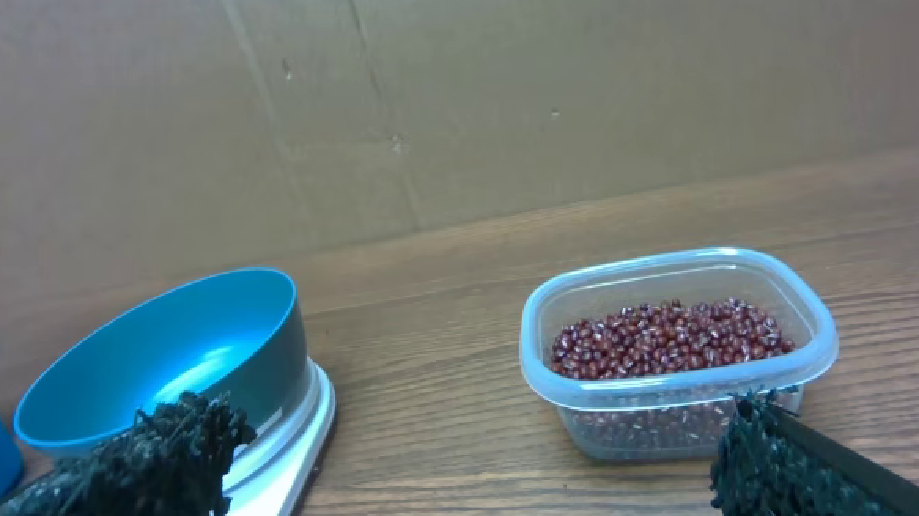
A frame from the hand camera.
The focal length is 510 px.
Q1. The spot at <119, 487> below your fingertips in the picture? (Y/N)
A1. Y.

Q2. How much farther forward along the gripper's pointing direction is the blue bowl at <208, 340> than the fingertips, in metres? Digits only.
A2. 0.257

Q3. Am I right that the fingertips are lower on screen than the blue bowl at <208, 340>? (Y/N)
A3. Y.

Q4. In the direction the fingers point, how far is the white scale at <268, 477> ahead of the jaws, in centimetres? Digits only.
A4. 14.6

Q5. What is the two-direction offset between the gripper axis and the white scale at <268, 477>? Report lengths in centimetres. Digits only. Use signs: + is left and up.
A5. (+13.1, -19.0)

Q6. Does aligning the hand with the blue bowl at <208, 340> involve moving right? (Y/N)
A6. N.

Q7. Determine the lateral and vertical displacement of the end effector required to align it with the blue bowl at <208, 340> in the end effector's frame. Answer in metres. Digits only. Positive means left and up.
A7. (+0.218, -0.170)

